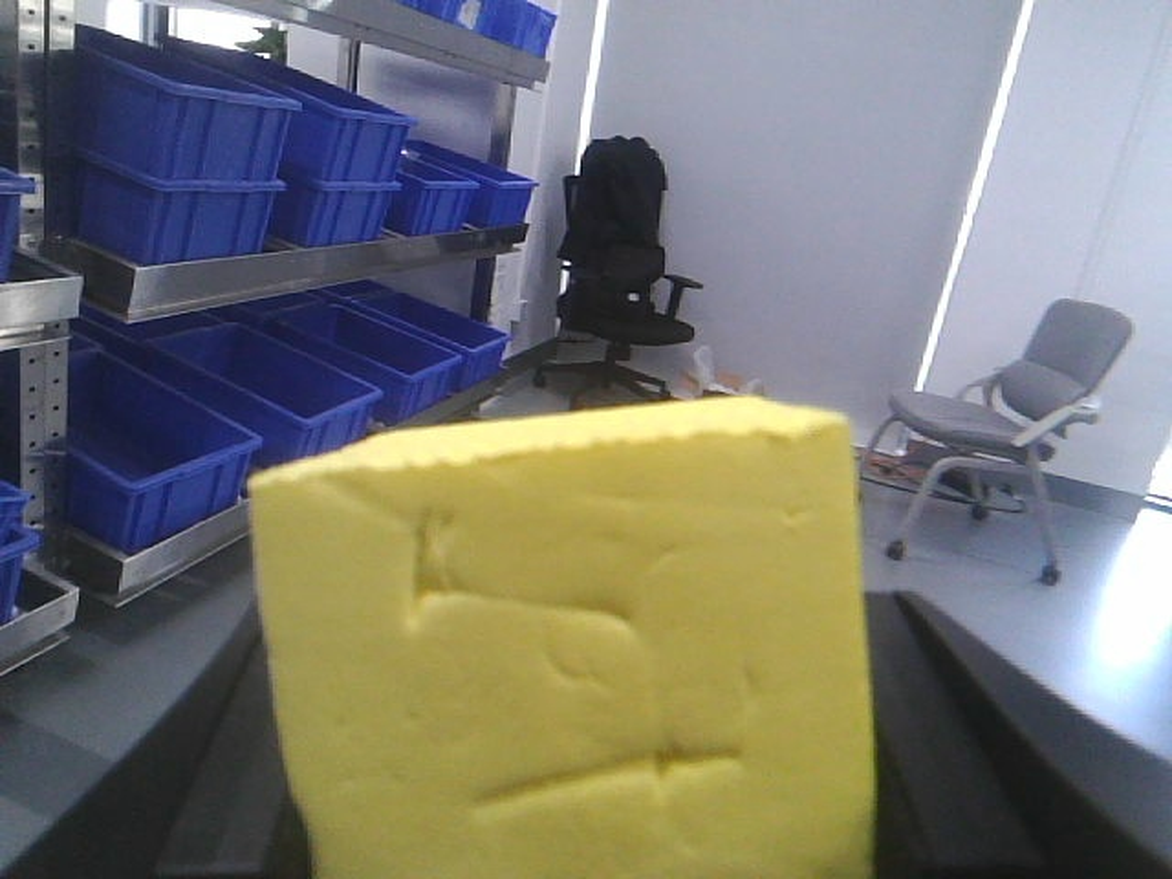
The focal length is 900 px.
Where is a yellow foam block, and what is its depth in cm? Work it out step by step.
Location: (570, 641)
Edges: (270, 675), (864, 633)
Size in the image = √((864 - 270)² + (675 - 633)²) = 595 px
True size ≈ 5.1 cm
Depth = focal length × true size / size in the image = 900 × 5.1 / 595 = 7.7 cm
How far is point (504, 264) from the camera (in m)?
3.564
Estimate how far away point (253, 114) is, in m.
1.661
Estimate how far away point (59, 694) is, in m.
1.656
